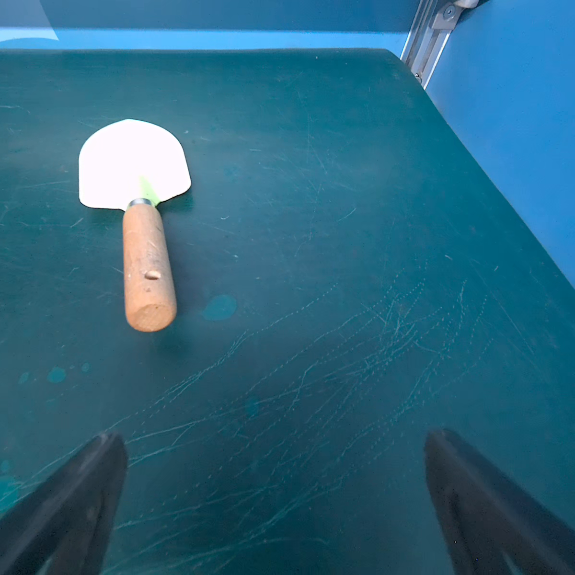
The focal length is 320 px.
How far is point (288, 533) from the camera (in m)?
0.141
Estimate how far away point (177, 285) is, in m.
0.202
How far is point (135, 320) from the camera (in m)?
0.161
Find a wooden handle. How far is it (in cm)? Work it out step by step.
Pixel: (149, 276)
Opposite edges: (124, 268), (169, 266)
Size in the image = sqrt((169 - 124)**2 + (268 - 266)**2) = 45 px
Actual size ~ 2.5 cm
Distance from the camera = focal length * actual size / size in the image = 320 * 2.5 / 45 = 17.8 cm
